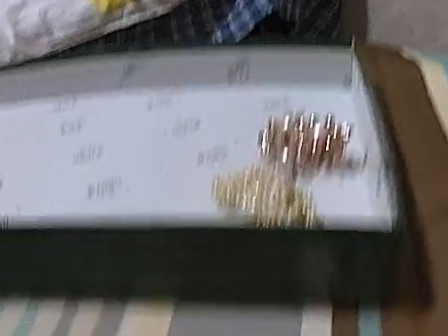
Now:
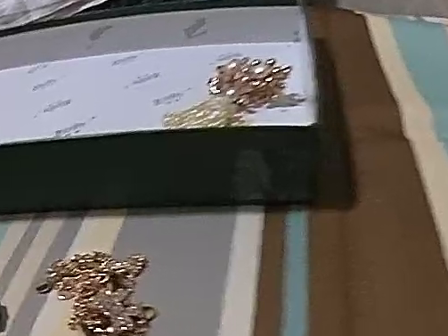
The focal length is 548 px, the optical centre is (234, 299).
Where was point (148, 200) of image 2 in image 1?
[200, 292]
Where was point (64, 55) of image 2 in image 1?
[94, 92]
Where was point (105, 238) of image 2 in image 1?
out of view
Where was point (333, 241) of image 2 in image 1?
out of view
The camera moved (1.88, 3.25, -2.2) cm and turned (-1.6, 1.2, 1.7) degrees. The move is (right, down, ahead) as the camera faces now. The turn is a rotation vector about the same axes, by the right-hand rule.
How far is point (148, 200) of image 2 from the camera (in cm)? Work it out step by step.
Match in image 1: (200, 292)
Lens distortion: small
Without the rotation = (200, 292) rotated by (1.6, -1.2, -1.7) degrees = (188, 278)
Disparity in y = 278 - 200 = 78 px
Pixels from centre = 278 - 299 = -21 px
Depth = (focal length * move down - pixels from centre * move ahead) / disparity = (548 * 3.25 - (-21) * (-2.2)) / 78 = (1781 - 46.2) / 78 = 1734.8 / 78 = 22.2 cm
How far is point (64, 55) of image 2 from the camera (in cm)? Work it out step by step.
Match in image 1: (94, 92)
Lens distortion: too large to triangulate
Depth ~ 37.5 cm
